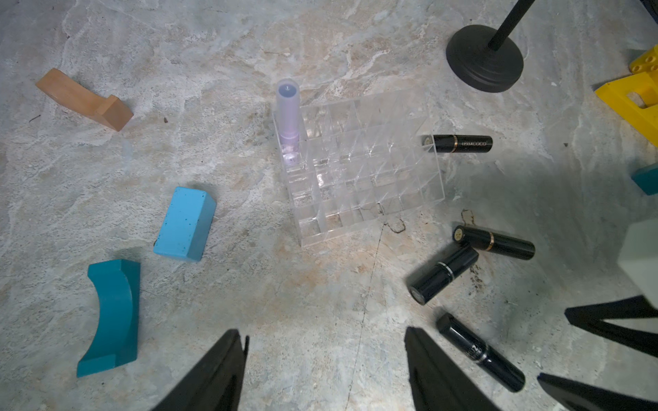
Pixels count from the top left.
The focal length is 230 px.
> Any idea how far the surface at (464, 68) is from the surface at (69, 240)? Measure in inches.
About 19.4 in
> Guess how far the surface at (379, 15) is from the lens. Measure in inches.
About 14.0 in
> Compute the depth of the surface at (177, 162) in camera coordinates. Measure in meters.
About 0.244 m
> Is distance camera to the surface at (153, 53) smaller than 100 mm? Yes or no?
No
